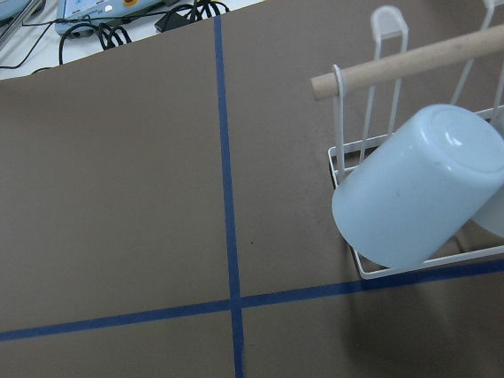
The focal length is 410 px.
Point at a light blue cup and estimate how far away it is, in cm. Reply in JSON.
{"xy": [414, 192], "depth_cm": 21.8}
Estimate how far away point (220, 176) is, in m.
0.44
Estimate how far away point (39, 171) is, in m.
0.53
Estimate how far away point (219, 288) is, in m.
0.39
